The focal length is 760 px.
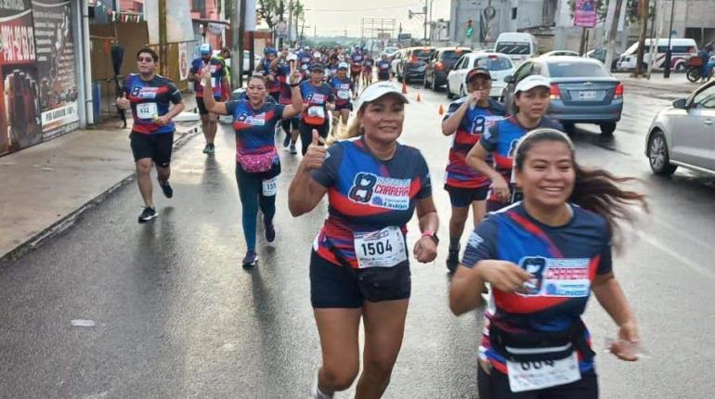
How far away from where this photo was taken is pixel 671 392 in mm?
4348

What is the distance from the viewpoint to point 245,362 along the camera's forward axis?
4719 mm

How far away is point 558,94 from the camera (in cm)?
1531

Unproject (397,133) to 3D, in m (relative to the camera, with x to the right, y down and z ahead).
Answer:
(0.19, -0.31, 3.52)

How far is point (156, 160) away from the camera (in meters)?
8.72

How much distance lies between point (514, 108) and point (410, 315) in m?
1.70

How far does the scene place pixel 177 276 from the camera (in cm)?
655

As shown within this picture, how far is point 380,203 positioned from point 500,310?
0.92 m

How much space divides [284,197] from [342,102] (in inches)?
180

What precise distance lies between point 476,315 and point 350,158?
252 centimetres

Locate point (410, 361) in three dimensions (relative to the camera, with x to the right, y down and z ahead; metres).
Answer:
(0.34, 1.02, 4.77)

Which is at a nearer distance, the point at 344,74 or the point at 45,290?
the point at 45,290

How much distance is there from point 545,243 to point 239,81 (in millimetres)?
20629

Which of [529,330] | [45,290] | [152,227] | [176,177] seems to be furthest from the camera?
[176,177]

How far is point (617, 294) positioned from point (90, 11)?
17.7m

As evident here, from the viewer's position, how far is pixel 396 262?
11.7 feet

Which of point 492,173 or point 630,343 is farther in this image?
point 492,173

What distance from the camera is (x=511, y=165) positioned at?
537 centimetres

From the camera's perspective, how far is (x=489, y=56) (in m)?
24.3

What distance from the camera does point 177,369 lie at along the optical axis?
459 centimetres

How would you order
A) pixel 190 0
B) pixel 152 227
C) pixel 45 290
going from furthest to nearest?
1. pixel 190 0
2. pixel 152 227
3. pixel 45 290

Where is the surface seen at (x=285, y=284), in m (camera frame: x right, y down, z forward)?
(-0.60, 0.71, 6.34)

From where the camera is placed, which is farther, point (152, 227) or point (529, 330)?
point (152, 227)
